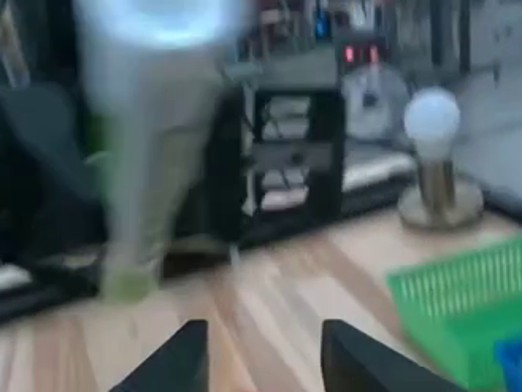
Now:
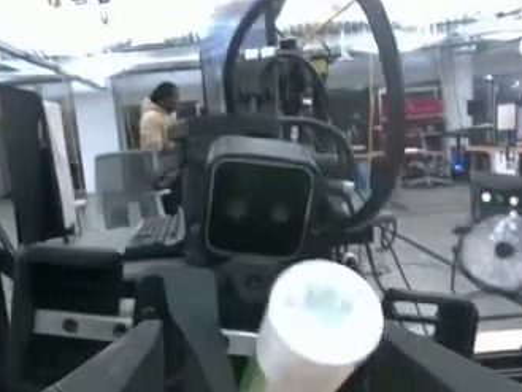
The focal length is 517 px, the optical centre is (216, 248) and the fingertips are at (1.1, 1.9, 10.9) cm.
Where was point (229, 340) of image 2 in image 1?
[87, 156]
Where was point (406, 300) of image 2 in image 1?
[280, 95]
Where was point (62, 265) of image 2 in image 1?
out of view
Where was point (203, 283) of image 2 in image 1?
[50, 99]
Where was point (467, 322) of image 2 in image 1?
[338, 112]
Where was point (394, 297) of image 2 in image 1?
[268, 94]
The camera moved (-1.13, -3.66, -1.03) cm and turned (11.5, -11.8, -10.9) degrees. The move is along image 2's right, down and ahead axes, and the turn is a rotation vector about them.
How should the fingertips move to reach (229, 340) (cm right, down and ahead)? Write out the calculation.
Match in image 1: (87, 156)
Lens distortion: small
Corrected for the turn = (87, 156) rotated by (-11.5, 11.8, 10.9) degrees = (206, 250)
Disparity in y = 250 − 340 = -90 px
Pixels from centre = 250 − 248 = 2 px
Depth = (focal length × move down − pixels from centre × move ahead) / disparity = (517 × (-3.66) − 2 × (-1.03)) / (-90) = (-1892.22 − (-2.06)) / (-90) = -1890.16 / (-90) = 21.0 cm
Right of the camera = (x − centre x) × depth / focal length = (229 − 216) × 21.0 / 517 = 0.5 cm
Down from the camera = (y − centre y) × depth / focal length = (340 − 248) × 21.0 / 517 = 3.7 cm
Offset = (right, down, depth) − fingertips = (0.5, 3.7, 21.0) − (1.1, 1.9, 10.9) = (-0.6, 1.8, 10.1) cm
Is that point where the fingertips would close? no
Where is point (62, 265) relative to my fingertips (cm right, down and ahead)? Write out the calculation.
Match in image 1: out of view, so can't triangulate
Depth by eye ≈ 20.2 cm
Right of the camera = (x − centre x) × depth / focal length = (62 − 216) × 20.2 / 517 = -6.0 cm
Down from the camera = (y − centre y) × depth / focal length = (265 − 248) × 20.2 / 517 = 0.7 cm
Offset = (right, down, depth) − fingertips = (-6.0, 0.7, 20.2) − (1.1, 1.9, 10.9) = (-7.1, -1.2, 9.3) cm
Is that point where the fingertips would close? no
